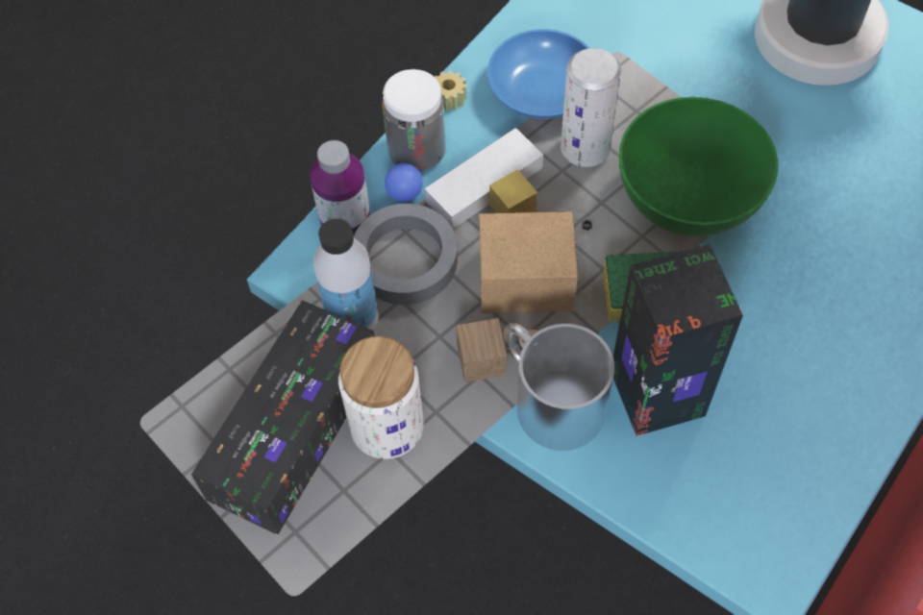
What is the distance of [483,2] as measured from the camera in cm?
234.1

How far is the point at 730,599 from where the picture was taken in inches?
41.66

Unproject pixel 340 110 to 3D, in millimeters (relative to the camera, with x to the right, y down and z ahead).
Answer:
(-221, -362, 2218)

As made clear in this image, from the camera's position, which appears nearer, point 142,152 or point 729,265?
point 729,265

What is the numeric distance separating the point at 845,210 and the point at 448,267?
1.371 feet

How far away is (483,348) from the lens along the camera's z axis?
1137 mm

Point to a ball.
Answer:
(403, 183)

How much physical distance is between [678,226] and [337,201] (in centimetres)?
33.4

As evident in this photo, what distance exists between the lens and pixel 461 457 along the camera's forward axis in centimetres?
187.6

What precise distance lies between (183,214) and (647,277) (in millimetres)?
1297

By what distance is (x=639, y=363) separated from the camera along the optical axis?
105.0cm

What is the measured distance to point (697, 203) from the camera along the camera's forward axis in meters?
1.257

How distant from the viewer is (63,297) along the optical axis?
6.672 ft

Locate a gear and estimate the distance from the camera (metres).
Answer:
(452, 89), 1.315 metres

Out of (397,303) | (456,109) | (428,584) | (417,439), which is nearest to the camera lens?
(417,439)

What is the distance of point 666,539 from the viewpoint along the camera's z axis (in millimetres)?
1084

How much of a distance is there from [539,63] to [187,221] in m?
0.947

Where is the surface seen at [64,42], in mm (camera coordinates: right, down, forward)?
(-757, -505, 2312)

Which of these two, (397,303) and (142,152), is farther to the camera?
(142,152)
